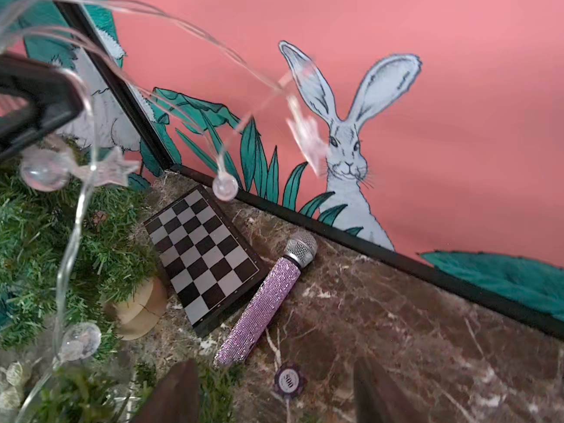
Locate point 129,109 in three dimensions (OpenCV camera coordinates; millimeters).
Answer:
(-364, -225, 676)

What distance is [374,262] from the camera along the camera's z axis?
1.539 feet

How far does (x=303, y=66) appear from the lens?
0.363m

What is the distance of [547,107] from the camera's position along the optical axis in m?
0.256

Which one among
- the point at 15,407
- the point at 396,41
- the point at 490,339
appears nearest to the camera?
the point at 396,41

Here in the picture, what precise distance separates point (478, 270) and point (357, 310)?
176 millimetres

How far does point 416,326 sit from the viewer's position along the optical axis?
39.9cm

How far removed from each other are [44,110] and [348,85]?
12.28 inches

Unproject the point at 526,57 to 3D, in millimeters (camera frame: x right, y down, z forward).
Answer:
(195, -115, 242)

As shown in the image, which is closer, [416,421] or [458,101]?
[416,421]

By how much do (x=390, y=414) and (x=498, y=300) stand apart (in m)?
0.445

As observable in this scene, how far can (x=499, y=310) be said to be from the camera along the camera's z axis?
0.403 meters

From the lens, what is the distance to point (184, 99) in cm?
55.4

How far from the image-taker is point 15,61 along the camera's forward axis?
0.307 feet

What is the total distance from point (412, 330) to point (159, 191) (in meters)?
0.595

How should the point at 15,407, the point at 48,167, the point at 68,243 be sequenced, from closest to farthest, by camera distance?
the point at 48,167 → the point at 68,243 → the point at 15,407

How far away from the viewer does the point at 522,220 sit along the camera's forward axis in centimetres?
33.6

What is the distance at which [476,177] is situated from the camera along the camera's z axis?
0.334 meters

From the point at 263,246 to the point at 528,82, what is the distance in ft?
1.325

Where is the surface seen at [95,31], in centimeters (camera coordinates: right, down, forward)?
(-37.4, -33.5, 56.6)

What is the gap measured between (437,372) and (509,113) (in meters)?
0.282

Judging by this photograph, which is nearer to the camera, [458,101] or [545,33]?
[545,33]
